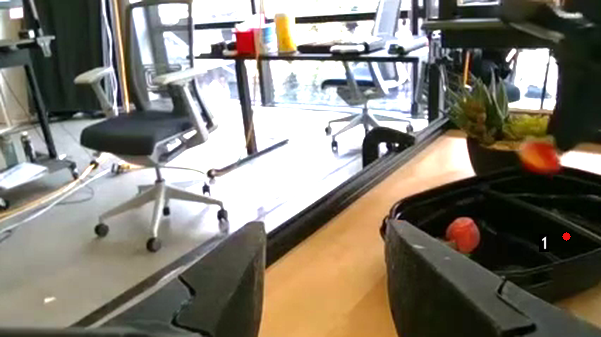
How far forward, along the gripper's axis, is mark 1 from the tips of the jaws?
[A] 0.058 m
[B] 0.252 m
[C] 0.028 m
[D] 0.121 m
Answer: B
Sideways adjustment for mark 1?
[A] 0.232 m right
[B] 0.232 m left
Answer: A
